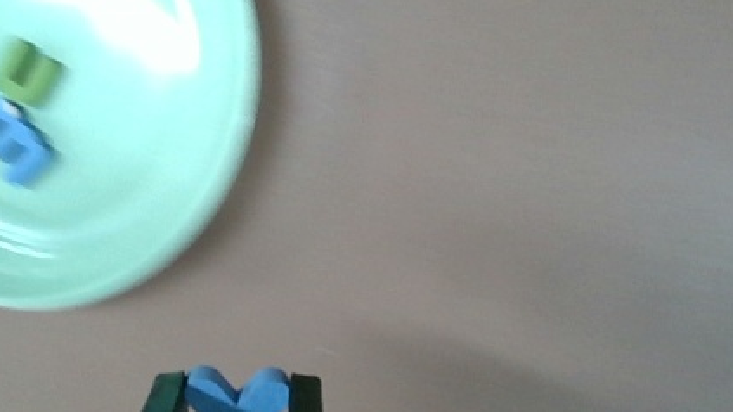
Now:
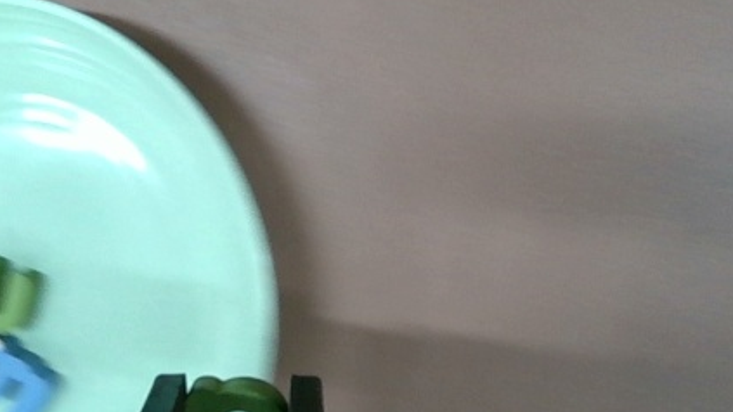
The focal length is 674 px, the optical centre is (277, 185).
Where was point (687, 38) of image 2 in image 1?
[618, 0]
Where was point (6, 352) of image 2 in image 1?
[18, 119]
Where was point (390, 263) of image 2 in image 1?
[347, 121]
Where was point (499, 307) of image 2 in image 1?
[422, 175]
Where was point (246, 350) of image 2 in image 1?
[218, 156]
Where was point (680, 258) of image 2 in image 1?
[566, 168]
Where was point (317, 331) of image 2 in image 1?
[276, 163]
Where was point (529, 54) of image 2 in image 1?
out of view
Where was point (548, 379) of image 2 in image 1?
[443, 240]
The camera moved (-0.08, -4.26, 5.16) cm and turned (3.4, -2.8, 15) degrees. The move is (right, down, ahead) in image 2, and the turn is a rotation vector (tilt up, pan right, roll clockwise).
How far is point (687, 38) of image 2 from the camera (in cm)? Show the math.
Same point in image 1: (618, 0)
Lens distortion: small
Corrected for the turn = (618, 0) rotated by (-3.4, 2.8, -15) degrees = (598, -48)
Shift in x = 598 − 687 = -89 px
Pixels from centre = 598 − 277 = 321 px
Depth = (focal length × move right − pixels from centre × move ahead) / shift = (674 × (-0.08) − 321 × 5.16) / (-89) = (-53.92 − 1656.36) / (-89) = -1710.28 / (-89) = 19.2 cm
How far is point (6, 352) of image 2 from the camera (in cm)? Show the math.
Same point in image 1: (18, 119)
Lens distortion: small
Corrected for the turn = (18, 119) rotated by (-3.4, 2.8, -15) degrees = (52, 223)
Shift in y = 223 − 352 = -129 px
Pixels from centre = 223 − 185 = 38 px
Depth = (focal length × move down − pixels from centre × move ahead) / shift = (674 × (-4.26) − 38 × 5.16) / (-129) = (-2871.24 − 196.08) / (-129) = -3067.32 / (-129) = 23.8 cm
